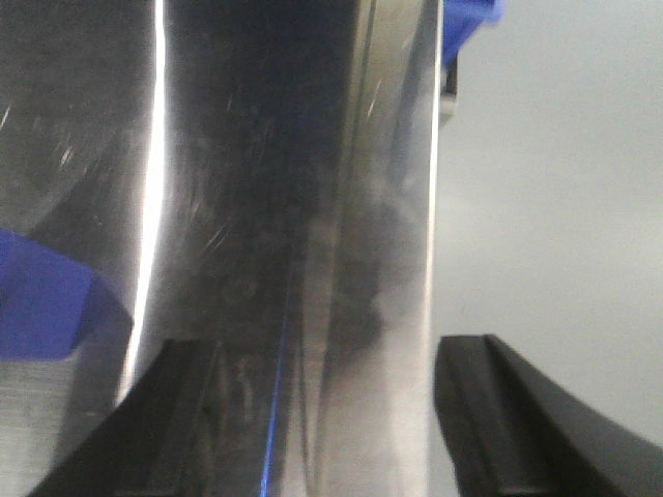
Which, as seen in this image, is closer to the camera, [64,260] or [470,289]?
[64,260]

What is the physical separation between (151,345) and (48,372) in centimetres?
4.7

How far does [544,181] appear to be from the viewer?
1.035 m

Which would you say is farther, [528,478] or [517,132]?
[517,132]

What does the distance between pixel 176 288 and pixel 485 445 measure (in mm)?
194

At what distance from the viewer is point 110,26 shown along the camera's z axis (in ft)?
1.007

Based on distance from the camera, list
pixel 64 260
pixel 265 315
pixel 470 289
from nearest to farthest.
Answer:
pixel 64 260 < pixel 265 315 < pixel 470 289

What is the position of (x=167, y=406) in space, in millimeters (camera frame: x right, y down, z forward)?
(-28, 30, 88)

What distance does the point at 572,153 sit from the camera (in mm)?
1069

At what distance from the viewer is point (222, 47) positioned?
303mm

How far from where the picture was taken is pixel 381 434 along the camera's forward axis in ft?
0.753

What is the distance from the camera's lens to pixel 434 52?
309 mm

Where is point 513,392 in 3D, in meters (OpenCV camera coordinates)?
(0.033, 0.029, 0.092)

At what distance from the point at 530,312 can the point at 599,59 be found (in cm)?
68.0

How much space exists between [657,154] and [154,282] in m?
1.251

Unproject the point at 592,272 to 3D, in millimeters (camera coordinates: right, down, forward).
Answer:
(461, 72, 909)

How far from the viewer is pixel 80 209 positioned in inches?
10.36

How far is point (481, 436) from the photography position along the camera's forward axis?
0.085 m

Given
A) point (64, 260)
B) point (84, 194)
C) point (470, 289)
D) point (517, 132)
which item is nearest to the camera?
point (64, 260)

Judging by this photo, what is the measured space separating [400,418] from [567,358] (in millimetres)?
826

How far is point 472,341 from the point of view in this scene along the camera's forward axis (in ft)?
0.351

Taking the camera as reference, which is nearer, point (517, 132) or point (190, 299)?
point (190, 299)

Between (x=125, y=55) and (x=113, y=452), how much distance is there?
0.275 metres
